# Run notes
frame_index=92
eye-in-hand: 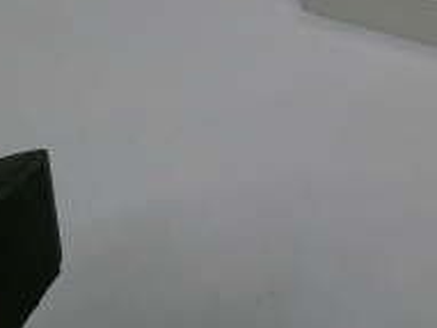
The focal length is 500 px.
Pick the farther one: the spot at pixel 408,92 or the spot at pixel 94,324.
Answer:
spot at pixel 408,92
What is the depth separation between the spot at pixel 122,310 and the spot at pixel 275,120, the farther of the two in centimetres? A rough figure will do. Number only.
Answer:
5
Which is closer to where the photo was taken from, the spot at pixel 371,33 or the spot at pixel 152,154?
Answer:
spot at pixel 152,154
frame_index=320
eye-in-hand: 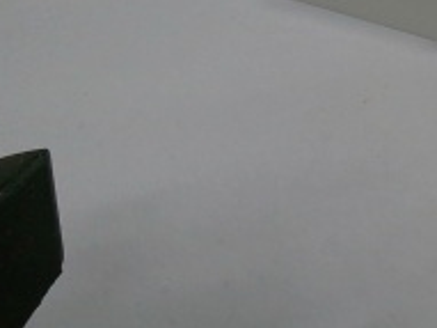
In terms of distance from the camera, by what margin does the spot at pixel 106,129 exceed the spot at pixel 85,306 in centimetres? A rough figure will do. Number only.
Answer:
4
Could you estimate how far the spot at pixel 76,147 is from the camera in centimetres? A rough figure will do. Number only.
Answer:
17
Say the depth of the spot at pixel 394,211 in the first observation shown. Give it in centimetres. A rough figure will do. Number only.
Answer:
17
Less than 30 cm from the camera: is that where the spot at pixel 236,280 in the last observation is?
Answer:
yes
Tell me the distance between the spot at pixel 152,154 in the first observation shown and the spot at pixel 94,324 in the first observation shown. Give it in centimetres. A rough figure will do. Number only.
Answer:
6
